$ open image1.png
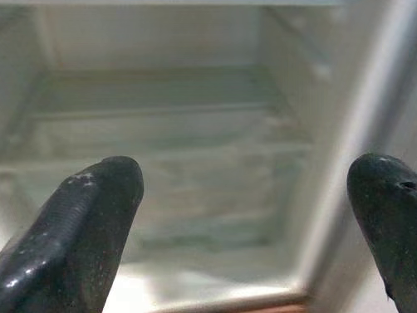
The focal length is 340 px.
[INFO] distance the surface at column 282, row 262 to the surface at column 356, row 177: 19.2 inches.
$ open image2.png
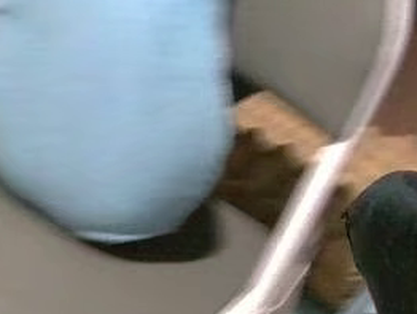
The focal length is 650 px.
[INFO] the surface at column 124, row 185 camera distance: 23.0 inches.
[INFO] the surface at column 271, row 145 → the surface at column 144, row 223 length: 7.1 inches.
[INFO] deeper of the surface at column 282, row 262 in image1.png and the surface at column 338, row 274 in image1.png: The surface at column 282, row 262 in image1.png.
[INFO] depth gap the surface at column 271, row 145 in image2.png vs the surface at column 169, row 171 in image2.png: 5.1 inches.
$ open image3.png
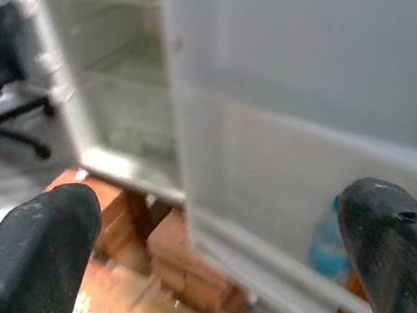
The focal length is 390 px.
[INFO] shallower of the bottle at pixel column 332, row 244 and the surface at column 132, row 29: The bottle at pixel column 332, row 244.
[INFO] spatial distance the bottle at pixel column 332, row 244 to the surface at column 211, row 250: 9.0 inches.
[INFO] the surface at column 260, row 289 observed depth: 24.6 inches.
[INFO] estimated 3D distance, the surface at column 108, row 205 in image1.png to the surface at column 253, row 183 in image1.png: 16.3 inches.
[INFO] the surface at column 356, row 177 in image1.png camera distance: 3.7 inches.
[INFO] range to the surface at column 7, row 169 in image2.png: 25.5 inches.
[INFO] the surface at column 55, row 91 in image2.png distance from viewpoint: 23.8 inches.
